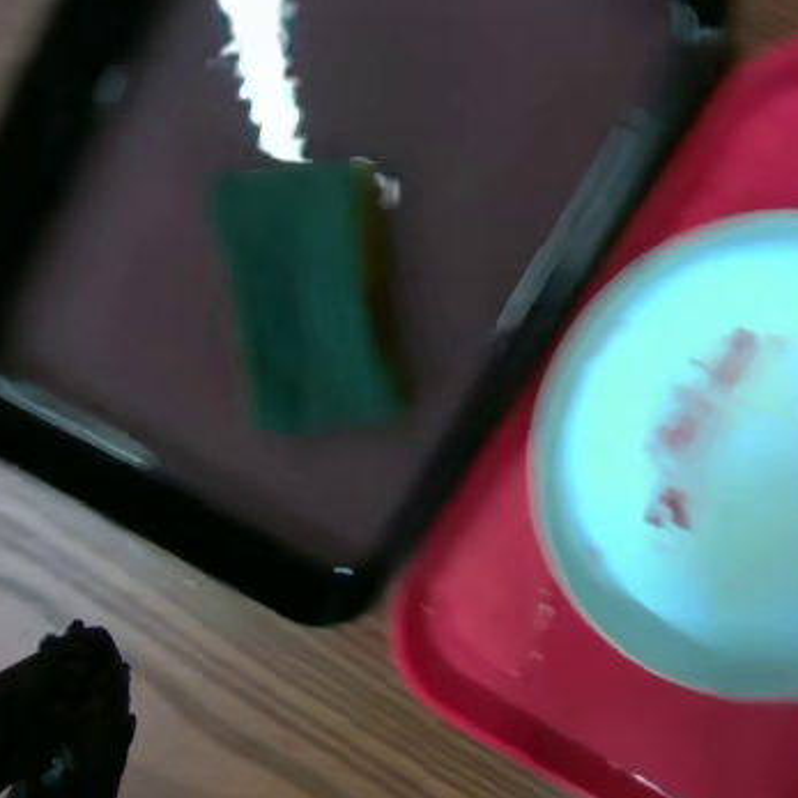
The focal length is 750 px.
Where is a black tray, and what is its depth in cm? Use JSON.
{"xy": [54, 435], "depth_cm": 28.8}
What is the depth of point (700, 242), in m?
0.27
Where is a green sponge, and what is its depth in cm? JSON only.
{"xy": [295, 215], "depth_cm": 25.4}
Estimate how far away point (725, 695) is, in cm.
29.8
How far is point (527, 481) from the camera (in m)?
0.30
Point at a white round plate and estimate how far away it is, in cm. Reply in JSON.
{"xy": [780, 458], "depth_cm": 29.7}
